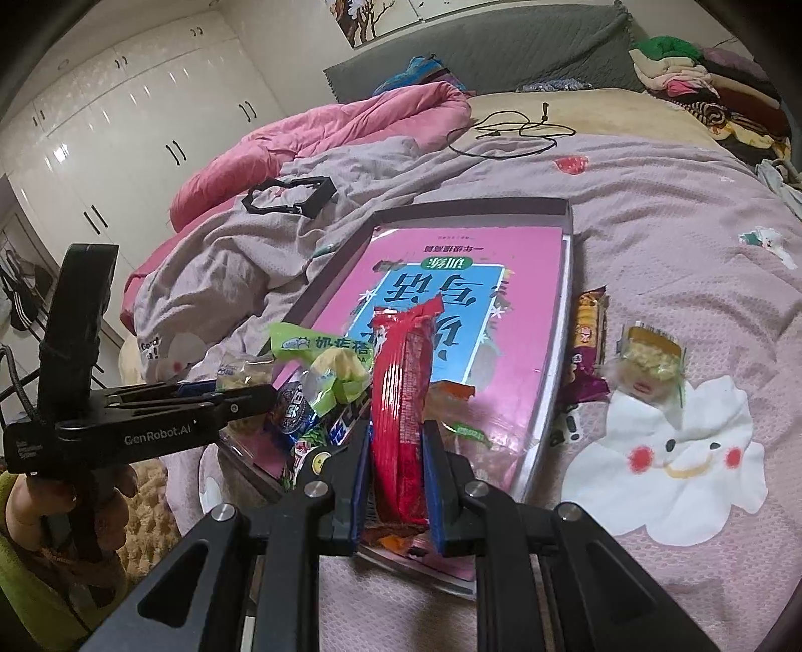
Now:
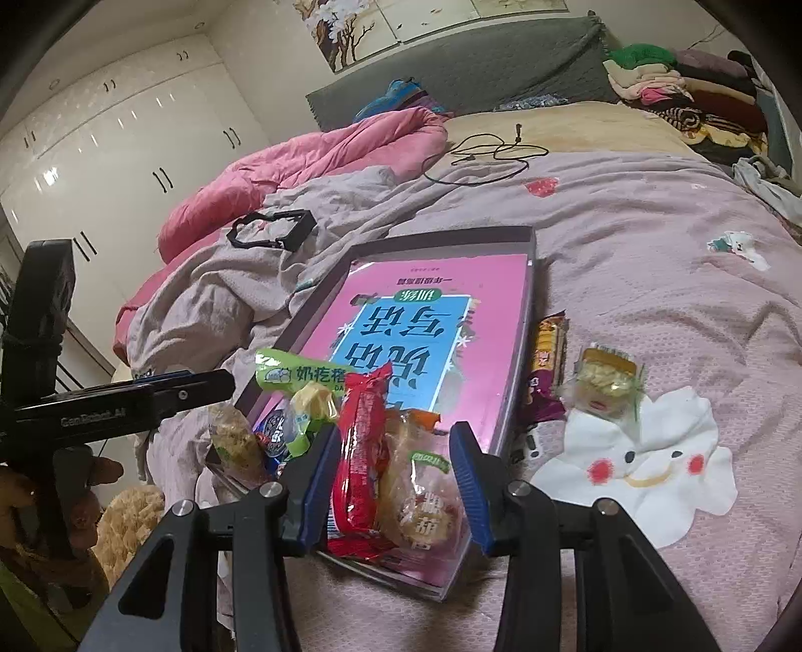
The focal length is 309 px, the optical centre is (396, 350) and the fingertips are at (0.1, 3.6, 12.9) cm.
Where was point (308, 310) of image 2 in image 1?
[327, 276]
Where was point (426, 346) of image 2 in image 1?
[457, 316]
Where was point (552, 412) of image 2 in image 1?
[595, 392]
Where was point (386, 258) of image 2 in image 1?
[411, 224]
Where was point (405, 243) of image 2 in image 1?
[431, 211]
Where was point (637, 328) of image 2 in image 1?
[677, 311]
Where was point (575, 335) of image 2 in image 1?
[615, 314]
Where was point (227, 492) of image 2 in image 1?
[234, 470]
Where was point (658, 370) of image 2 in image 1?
[699, 356]
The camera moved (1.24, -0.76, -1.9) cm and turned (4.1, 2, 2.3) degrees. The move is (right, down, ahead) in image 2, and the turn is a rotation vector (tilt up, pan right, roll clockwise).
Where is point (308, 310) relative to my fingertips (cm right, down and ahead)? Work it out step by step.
Same point in image 1: (327, 276)
Lens distortion: small
Corrected for the turn = (327, 276) rotated by (-4.1, -2, -2.3) degrees = (314, 302)
Parallax in y = 302 - 310 = -8 px, too small to triangulate
Depth ≈ 32.5 cm
Right of the camera ≈ -9.6 cm
Down from the camera ≈ -4.4 cm
Offset = (right, down, depth) - fingertips = (-9.6, -4.4, 32.5) - (0.1, 3.6, 12.9) = (-9.7, -8.0, 19.6) cm
Would the fingertips close on that exact spot? no
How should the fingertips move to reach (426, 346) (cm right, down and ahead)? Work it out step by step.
Same point in image 1: (457, 316)
Lens distortion: small
Corrected for the turn = (457, 316) rotated by (-4.1, -2, -2.3) degrees = (445, 336)
Parallax in x = 445 - 426 = 19 px
Pixels from centre = 445 - 396 = 49 px
Depth = (focal length · move right - pixels from centre · move ahead) / parallax = (309 · 1.24 - 49 · (-1.9)) / 19 = (383.16 - (-93.1)) / 19 = 476.26 / 19 = 25.1 cm
Right of the camera = (x - centre x) · depth / focal length = (426 - 396) · 25.1 / 309 = 2.4 cm
Down from the camera = (y - centre y) · depth / focal length = (346 - 350) · 25.1 / 309 = -0.3 cm
Offset = (right, down, depth) - fingertips = (2.4, -0.3, 25.1) - (0.1, 3.6, 12.9) = (2.3, -3.9, 12.2) cm
Would the fingertips close on that exact spot? no
